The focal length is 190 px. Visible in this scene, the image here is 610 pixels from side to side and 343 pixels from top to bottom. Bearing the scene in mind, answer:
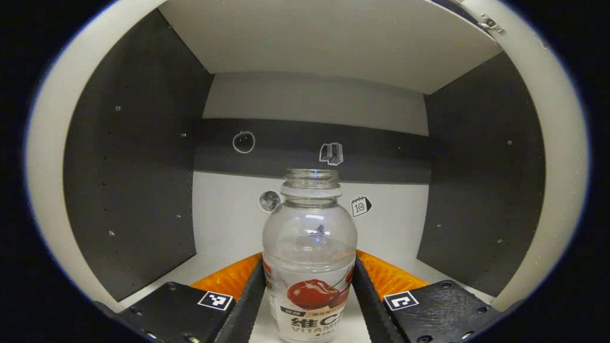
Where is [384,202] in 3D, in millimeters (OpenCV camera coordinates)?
(147, 66, 327)

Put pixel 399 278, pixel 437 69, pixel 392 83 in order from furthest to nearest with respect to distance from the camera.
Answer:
pixel 392 83 → pixel 437 69 → pixel 399 278

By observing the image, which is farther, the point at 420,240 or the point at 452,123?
the point at 420,240

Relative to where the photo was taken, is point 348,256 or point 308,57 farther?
point 308,57

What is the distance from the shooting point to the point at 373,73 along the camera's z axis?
299mm

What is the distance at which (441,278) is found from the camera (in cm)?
22.3

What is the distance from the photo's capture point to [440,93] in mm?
280

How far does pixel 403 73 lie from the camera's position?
10.86 inches

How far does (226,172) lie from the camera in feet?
1.032

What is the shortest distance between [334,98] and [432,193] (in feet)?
0.948

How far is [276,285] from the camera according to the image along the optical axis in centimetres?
10.6

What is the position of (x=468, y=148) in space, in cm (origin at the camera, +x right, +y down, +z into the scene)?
(26.4, -4.2, 22.0)

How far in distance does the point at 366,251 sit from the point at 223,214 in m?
0.281

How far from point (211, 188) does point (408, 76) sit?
0.440m

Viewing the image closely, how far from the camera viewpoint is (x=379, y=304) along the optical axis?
67mm

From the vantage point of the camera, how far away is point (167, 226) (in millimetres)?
227

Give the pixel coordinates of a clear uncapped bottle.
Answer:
[309, 272]

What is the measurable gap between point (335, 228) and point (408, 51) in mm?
311
